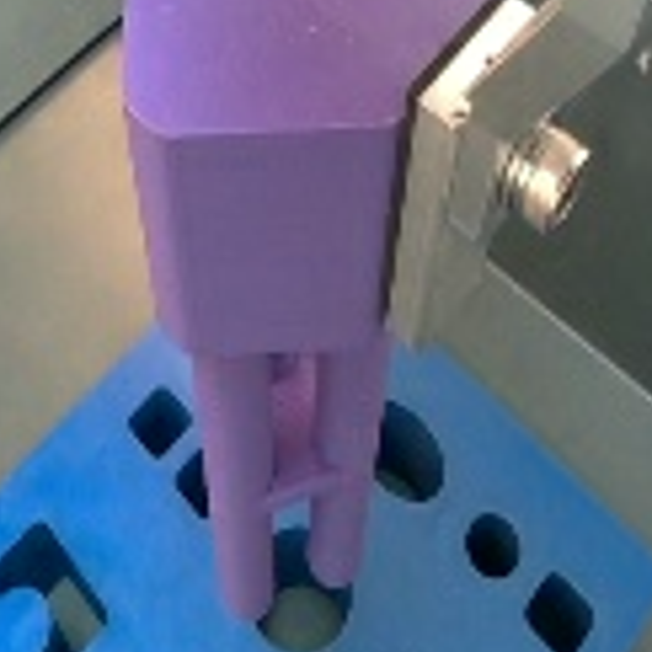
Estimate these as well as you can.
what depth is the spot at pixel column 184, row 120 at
roughly 10.7 cm
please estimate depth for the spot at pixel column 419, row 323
roughly 13.1 cm
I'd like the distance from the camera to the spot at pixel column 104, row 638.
roughly 33.4 cm
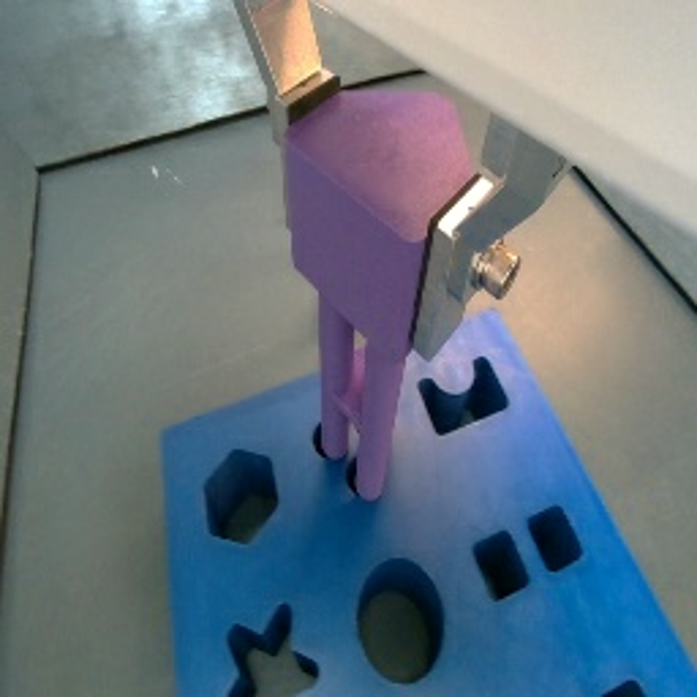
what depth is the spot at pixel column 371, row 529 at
roughly 22.6 cm
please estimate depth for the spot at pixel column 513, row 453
roughly 24.5 cm
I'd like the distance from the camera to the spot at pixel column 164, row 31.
roughly 44.8 cm
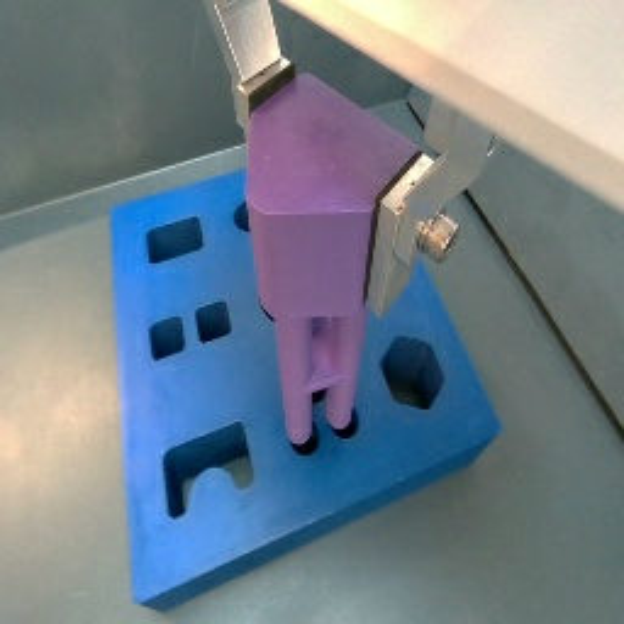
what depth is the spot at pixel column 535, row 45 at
roughly 6.2 cm
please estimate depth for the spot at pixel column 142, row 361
roughly 25.4 cm
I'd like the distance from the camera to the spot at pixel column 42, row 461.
roughly 27.4 cm
